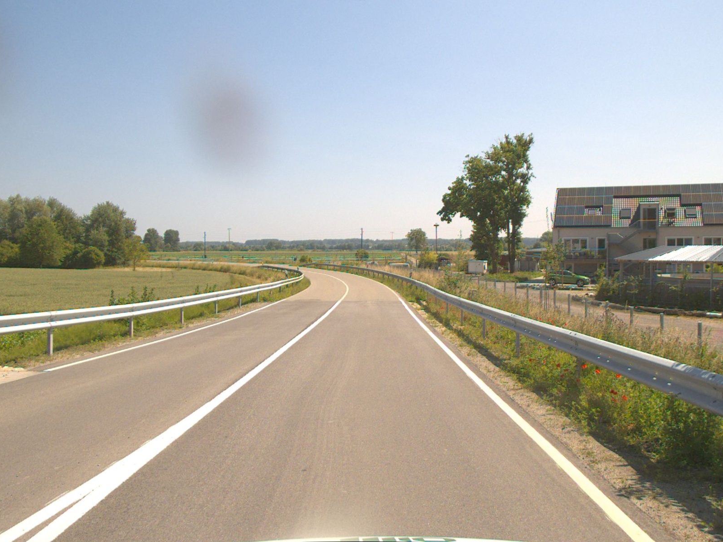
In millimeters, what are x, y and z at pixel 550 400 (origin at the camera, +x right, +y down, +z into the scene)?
(2315, 1516, 8954)

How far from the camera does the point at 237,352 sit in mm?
13475

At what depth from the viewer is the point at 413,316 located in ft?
80.0

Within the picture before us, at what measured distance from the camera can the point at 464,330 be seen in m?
19.0

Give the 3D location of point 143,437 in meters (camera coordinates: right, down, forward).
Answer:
(-1.94, 1.42, 6.51)

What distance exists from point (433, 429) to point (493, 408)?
4.73 feet

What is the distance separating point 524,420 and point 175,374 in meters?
5.40

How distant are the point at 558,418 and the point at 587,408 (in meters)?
0.33

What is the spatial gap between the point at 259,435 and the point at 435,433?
1660 millimetres

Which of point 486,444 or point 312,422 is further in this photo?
point 312,422

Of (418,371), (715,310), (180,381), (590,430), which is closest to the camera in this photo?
(590,430)

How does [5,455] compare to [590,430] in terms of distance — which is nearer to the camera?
[5,455]

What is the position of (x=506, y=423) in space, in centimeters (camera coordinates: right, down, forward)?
(149, 150, 753)

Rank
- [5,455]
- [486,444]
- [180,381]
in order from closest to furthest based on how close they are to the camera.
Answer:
[5,455]
[486,444]
[180,381]

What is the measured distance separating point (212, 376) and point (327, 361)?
2444 millimetres

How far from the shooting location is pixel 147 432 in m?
6.77

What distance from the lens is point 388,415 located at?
308 inches

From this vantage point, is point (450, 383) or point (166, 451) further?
point (450, 383)

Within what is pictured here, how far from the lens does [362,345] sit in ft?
49.1

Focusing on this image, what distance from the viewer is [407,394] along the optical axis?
361 inches

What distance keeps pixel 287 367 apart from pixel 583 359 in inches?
177

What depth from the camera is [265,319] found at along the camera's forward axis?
22.8 metres

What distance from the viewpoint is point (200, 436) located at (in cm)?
662
